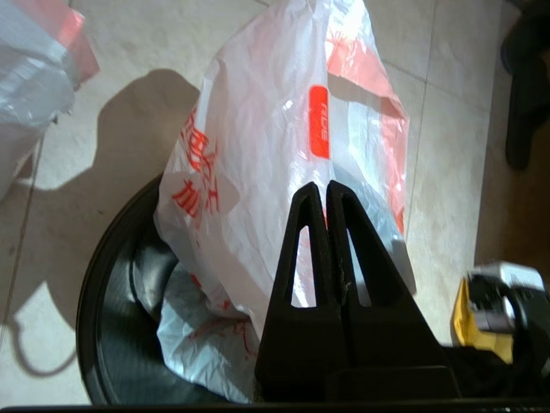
Give me the depth of the surface at (526, 219).
Approximately 97.5 cm

How far away from the viewer does the surface at (148, 26) sit?
Approximately 52.0 cm

depth from camera for the surface at (171, 94)
Approximately 53.2 cm

So how far away from us is the surface at (454, 33) in this picture?
Approximately 93.9 cm

What is the depth value of the surface at (55, 272)?
Approximately 46.5 cm

Could you estimate how far the surface at (29, 67) is from the camera?
Approximately 26.9 cm

Length of the straight line joining the surface at (171, 94) and the surface at (506, 122)?
Approximately 92.2 cm

